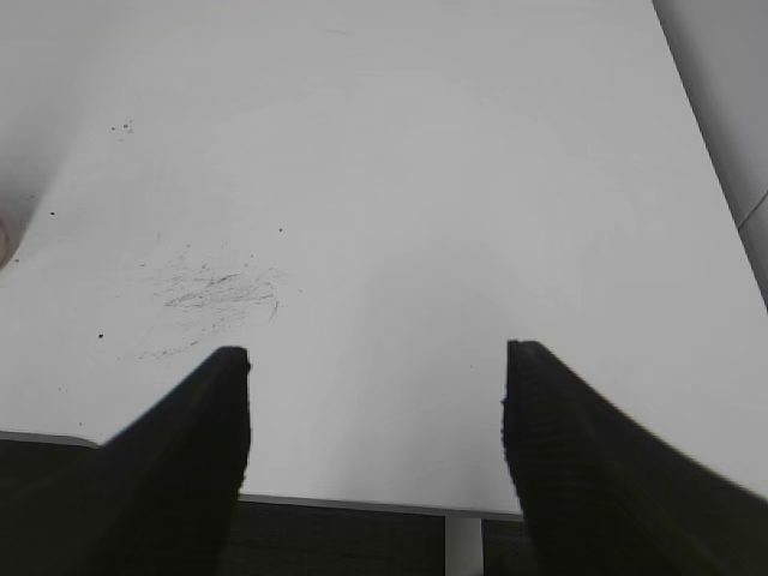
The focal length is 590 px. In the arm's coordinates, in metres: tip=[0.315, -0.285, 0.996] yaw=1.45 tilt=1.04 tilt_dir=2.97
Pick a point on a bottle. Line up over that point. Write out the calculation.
Bottle: at (4, 235)
Where the gripper would land: (338, 568)
Offset right in the image: about -0.231 m
Offset up in the image: about 0.205 m
Image right, in the arm's axes = (cos(yaw), sin(yaw)) = (cos(1.45), sin(1.45)) = (0.121, 0.993)
Image up, in the arm's axes = (-sin(yaw), cos(yaw)) = (-0.993, 0.121)
Move = offset right * image right + offset up * image up = -0.231 * (0.121, 0.993) + 0.205 * (-0.993, 0.121) = (-0.232, -0.205) m
Target = tip + move = (0.315, -0.285) + (-0.232, -0.205) = (0.083, -0.490) m
Length of the move = sqrt((-0.232)^2 + (-0.205)^2) = 0.310 m
Lined up before moving (within 0.02 m)? 0.310 >= 0.02, so no
